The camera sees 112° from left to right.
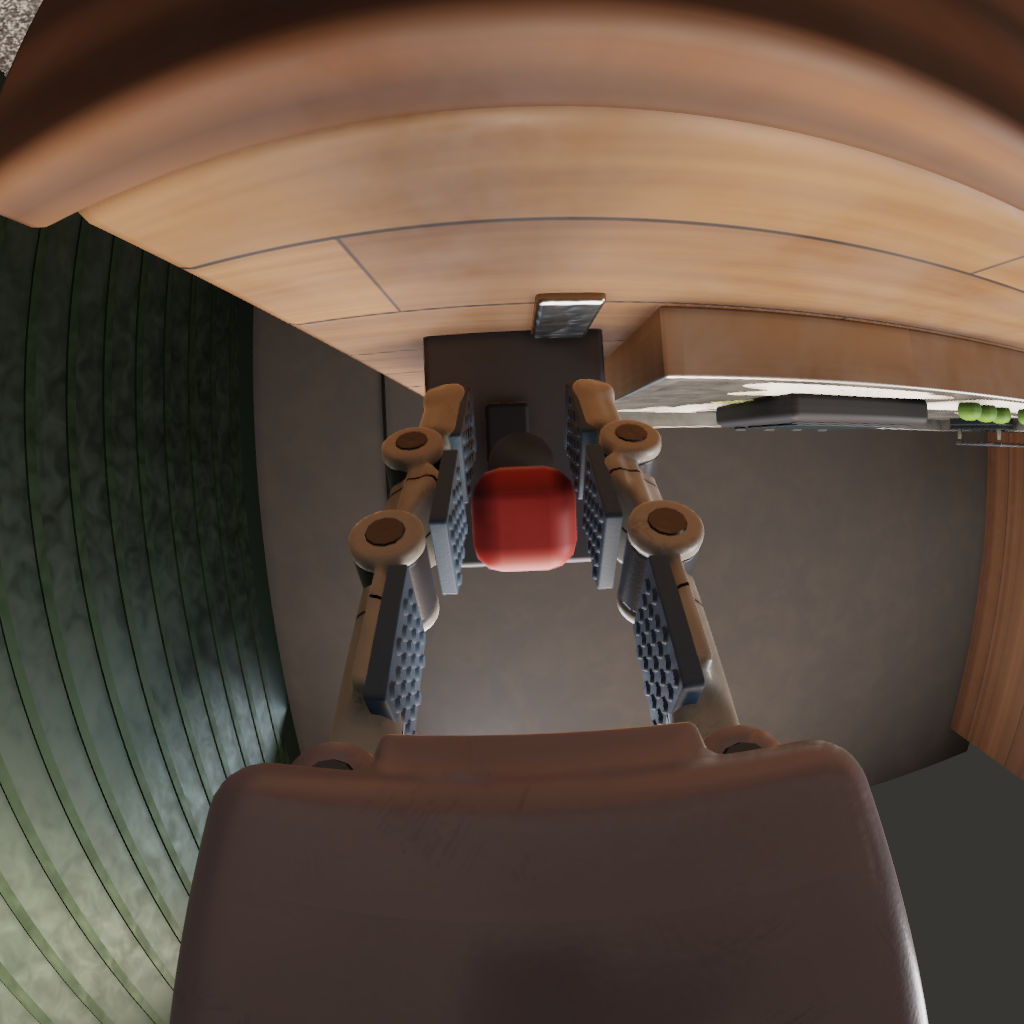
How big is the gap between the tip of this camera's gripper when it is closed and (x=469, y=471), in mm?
15

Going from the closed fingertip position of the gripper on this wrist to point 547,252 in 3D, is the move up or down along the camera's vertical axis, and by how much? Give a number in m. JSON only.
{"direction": "up", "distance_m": 0.068}

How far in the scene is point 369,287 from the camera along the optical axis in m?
0.18

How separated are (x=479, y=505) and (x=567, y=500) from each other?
0.89 inches

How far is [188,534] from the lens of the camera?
47.22 inches

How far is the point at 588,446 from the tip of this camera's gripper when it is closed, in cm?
2.5

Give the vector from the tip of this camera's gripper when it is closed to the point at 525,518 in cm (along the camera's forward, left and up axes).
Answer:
(-0.7, -0.1, -1.8)

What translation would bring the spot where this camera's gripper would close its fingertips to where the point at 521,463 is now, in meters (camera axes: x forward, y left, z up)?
(0.014, 0.000, -0.003)

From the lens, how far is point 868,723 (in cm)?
172.5

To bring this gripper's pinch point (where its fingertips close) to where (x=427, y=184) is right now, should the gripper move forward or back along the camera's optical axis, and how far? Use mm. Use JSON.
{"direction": "back", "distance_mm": 33}

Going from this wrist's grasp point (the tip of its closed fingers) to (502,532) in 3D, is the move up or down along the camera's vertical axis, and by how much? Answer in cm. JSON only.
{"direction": "down", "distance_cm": 2.2}

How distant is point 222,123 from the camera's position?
6.7cm

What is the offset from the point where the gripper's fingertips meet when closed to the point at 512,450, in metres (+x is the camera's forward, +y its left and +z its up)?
(0.014, 0.002, 0.001)

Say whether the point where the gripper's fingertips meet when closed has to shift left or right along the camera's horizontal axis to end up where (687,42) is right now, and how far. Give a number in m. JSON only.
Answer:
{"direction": "right", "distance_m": 0.025}

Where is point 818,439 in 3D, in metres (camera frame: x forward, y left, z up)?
(1.589, -1.060, 0.251)

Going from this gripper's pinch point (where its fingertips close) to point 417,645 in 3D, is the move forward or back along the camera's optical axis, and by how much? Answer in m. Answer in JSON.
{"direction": "back", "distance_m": 0.044}

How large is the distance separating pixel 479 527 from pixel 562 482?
0.02 m

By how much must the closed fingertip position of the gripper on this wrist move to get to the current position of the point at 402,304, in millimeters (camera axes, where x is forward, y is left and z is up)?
(70, 49, 72)

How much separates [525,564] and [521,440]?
0.04m

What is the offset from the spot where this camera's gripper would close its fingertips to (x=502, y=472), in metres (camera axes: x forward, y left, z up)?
(-0.004, 0.005, -0.007)
